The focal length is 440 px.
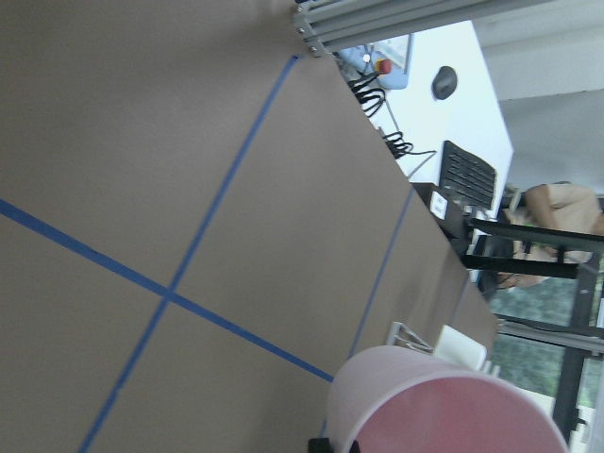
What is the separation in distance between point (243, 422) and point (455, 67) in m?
1.088

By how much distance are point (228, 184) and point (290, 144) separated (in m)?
0.119

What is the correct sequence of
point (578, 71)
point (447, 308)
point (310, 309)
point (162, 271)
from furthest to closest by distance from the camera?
point (578, 71), point (447, 308), point (310, 309), point (162, 271)

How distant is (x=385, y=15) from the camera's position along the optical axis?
19.62 inches

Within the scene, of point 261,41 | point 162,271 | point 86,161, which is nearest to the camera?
point 86,161

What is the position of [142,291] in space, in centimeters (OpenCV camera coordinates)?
(-16.0, 6.2, 44.0)

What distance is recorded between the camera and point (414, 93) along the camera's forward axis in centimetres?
106.1

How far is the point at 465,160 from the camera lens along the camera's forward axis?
130.3 centimetres

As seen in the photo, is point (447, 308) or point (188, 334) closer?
point (188, 334)

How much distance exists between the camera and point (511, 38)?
93.02 inches

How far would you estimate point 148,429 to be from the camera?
1.501 feet

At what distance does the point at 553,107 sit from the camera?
2.180m

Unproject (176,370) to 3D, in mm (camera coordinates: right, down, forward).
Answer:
(-138, 154, 478)

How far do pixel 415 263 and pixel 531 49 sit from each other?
1954 mm

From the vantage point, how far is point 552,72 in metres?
2.169

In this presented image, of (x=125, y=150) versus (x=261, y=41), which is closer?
(x=125, y=150)

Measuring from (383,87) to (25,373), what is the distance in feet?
2.706

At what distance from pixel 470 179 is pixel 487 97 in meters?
0.308

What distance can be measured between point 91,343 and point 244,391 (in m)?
0.224

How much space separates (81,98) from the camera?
381mm

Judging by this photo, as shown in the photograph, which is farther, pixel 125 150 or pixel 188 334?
pixel 188 334

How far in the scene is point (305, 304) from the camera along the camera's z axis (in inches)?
25.26

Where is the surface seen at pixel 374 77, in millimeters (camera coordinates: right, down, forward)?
(130, -275, 797)
